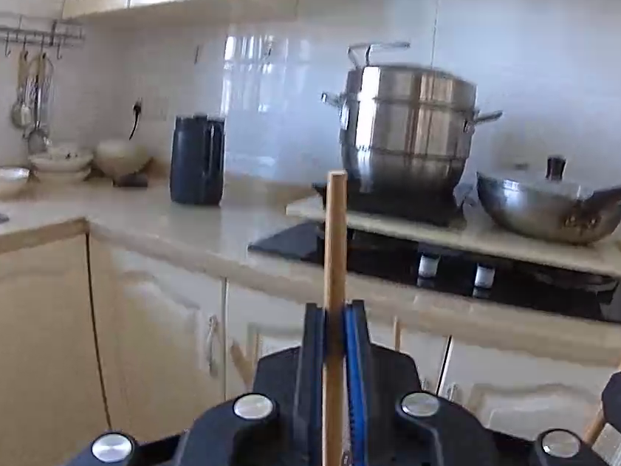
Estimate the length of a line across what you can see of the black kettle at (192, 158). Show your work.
Physical size ~ 13.7 cm
Edge pixels: (171, 158), (223, 160)
Apparent size = sqrt((223 - 171)**2 + (160 - 158)**2) = 52 px
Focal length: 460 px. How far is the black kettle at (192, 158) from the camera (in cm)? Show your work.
Distance = focal length * physical size / apparent size = 460 * 13.7 / 52 = 121.2 cm
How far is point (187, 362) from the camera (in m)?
0.893
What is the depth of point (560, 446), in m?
0.063
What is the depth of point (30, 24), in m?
1.180
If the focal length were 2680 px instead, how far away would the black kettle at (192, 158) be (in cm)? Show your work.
Distance = focal length * physical size / apparent size = 2680 * 13.7 / 52 = 706.1 cm
